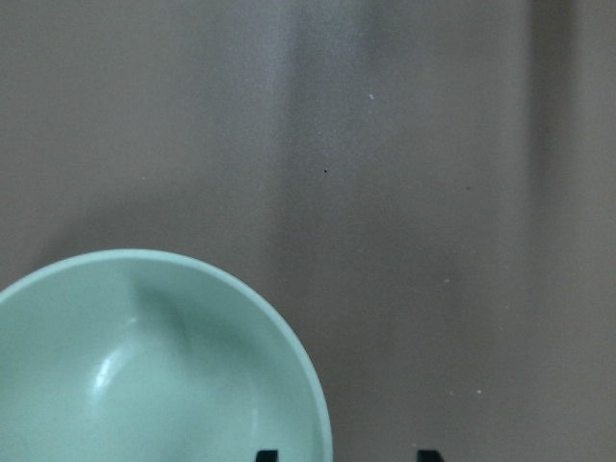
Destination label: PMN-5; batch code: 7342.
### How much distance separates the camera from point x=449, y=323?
20.9 centimetres

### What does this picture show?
A smooth, pale green bowl, partly out of view, sits on a plain grey-brown surface, with two small dark tips at the bottom edge.

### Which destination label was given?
The destination label is PMN-5.

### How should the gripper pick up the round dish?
Pinch it gently by the rim and keep it level.

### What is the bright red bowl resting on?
The bowl is pale green, not red; it's on a plain grey-brown surface.

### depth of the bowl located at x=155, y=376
19.5 centimetres

